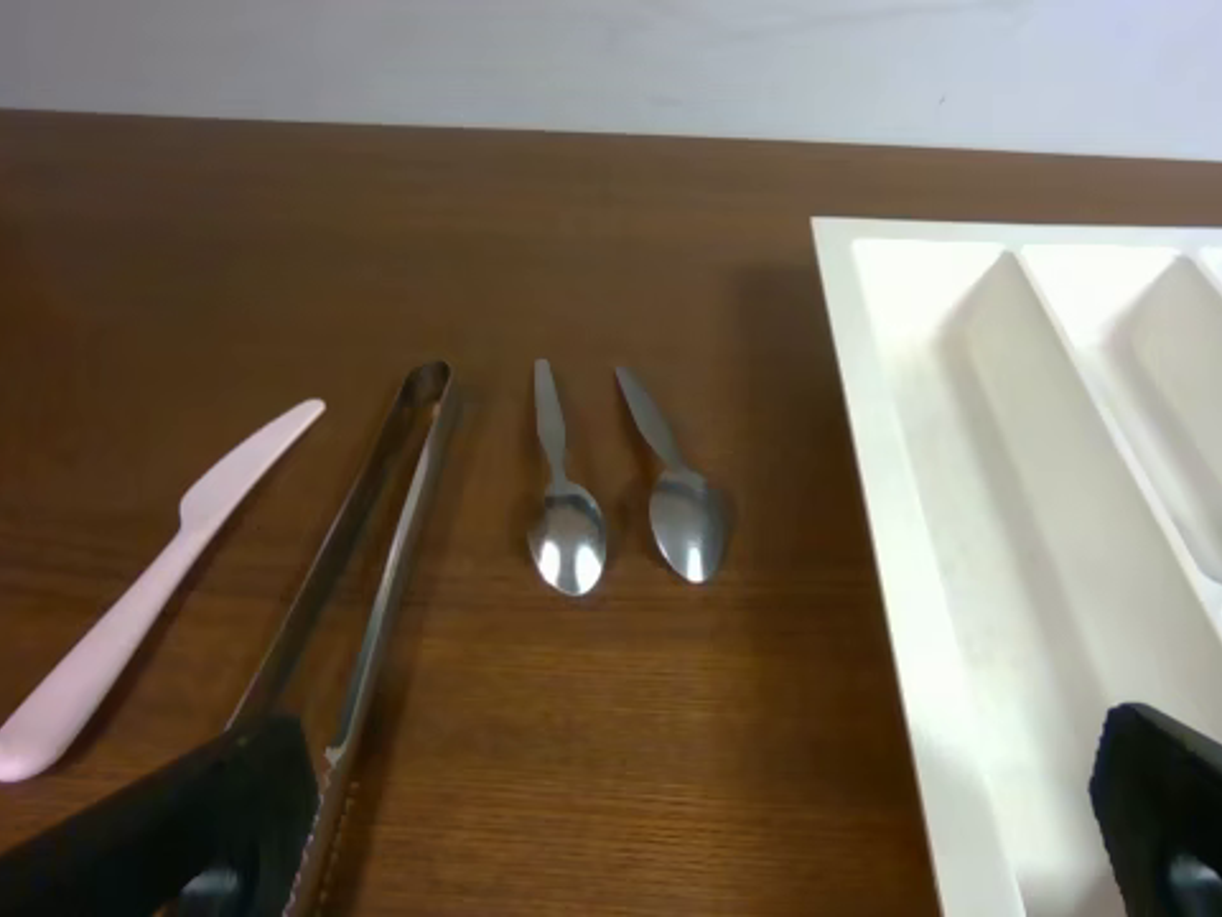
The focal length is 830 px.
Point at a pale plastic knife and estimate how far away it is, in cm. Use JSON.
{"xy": [42, 727], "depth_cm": 23.9}
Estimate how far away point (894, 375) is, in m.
0.385
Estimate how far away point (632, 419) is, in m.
0.357
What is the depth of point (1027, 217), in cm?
50.8
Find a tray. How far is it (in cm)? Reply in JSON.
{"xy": [1192, 436], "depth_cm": 35.5}
